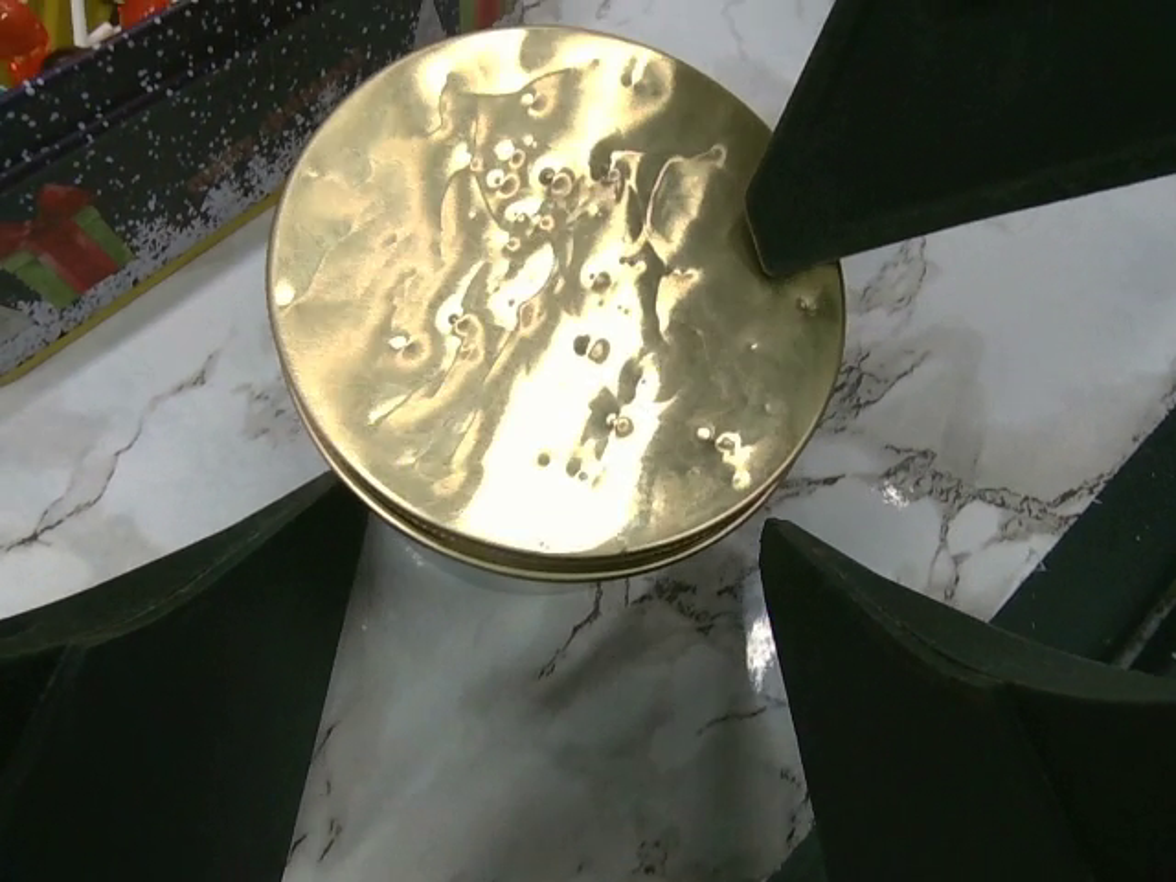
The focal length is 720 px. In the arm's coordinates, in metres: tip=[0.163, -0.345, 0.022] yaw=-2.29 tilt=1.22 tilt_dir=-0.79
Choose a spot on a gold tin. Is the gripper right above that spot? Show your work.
Gold tin: pixel (548, 362)
Going straight down, the gripper lands at: (562, 540)
Error right in the picture ≈ -0.009 m
Error up in the picture ≈ 0.012 m
Picture right, in the arm's axes = (cos(yaw), sin(yaw)) = (cos(-2.29), sin(-2.29)) = (-0.659, -0.752)
Picture up, in the arm's axes = (-sin(yaw), cos(yaw)) = (0.752, -0.659)
Move = error right * picture right + error up * picture up = -0.009 * (-0.659, -0.752) + 0.012 * (0.752, -0.659) = (0.015, -0.001) m
Target = tip + move = (0.163, -0.345) + (0.015, -0.001) = (0.178, -0.346) m
Length of the move = sqrt(0.015^2 + (-0.001)^2) = 0.015 m
Lined up (within 0.02 m)? 0.015 < 0.02, so yes
